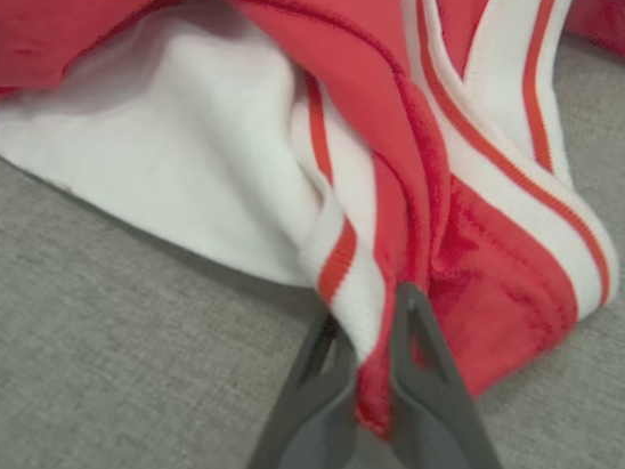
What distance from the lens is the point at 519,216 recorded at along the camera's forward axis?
0.377ft

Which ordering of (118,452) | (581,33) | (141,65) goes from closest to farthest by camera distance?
(118,452) → (141,65) → (581,33)

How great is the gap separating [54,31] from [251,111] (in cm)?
5.4

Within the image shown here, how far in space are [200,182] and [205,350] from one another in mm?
39

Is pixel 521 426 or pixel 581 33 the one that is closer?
pixel 521 426

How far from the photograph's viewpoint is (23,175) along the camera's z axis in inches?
5.63

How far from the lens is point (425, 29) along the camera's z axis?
0.458 ft

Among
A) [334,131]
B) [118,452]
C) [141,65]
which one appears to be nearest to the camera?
[118,452]

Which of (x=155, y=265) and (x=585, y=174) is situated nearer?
(x=155, y=265)

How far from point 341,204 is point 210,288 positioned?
0.04m

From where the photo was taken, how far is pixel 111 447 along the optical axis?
10.3 centimetres

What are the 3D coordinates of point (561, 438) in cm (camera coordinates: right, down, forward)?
(4.8, 3.9, 10.4)

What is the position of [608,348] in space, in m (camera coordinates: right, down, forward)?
(0.063, 0.024, 0.116)

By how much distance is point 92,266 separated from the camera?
0.13 m

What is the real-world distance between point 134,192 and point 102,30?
41 mm

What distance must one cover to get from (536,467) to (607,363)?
1.15 inches

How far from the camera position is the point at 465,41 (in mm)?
149

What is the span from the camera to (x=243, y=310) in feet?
0.39

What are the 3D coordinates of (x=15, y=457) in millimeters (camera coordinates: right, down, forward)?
(-53, 40, 102)

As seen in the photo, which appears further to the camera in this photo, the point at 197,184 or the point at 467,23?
the point at 467,23

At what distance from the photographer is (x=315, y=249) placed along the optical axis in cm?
10.4

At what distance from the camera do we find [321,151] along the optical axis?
0.12 m
